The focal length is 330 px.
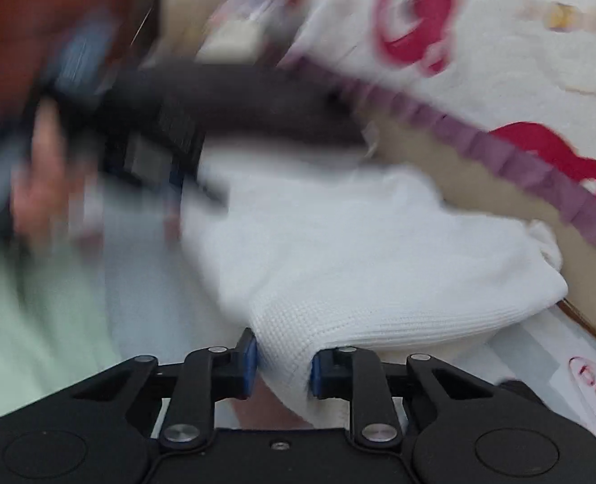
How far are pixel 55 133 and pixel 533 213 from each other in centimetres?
45.3

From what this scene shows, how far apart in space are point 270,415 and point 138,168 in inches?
6.44

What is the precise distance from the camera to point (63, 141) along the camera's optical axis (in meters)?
0.15

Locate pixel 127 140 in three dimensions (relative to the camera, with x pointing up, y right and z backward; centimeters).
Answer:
(6.1, -9.8, -17.2)

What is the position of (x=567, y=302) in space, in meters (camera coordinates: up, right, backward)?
(-0.063, 0.315, -0.293)

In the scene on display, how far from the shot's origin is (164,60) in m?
0.40

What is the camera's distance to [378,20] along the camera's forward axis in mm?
489

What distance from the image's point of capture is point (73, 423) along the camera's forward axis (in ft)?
0.15

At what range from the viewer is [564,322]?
0.28 meters

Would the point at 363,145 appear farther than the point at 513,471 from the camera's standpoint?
Yes

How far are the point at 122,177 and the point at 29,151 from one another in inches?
2.49

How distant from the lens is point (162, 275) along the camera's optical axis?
246 millimetres

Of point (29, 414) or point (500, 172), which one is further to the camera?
point (500, 172)

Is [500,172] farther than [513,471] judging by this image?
Yes

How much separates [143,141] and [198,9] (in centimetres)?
74.5

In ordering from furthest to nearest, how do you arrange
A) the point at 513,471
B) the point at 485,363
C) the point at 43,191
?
1. the point at 485,363
2. the point at 43,191
3. the point at 513,471

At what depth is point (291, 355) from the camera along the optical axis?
0.11 meters

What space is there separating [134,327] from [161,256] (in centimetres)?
8.1

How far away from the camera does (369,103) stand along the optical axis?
55.6 centimetres

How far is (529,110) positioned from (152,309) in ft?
1.42

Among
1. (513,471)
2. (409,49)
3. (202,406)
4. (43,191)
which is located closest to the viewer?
(513,471)

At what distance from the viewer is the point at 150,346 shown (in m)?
0.19

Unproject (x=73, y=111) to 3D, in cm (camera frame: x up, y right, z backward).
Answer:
(7.5, -12.3, -14.7)
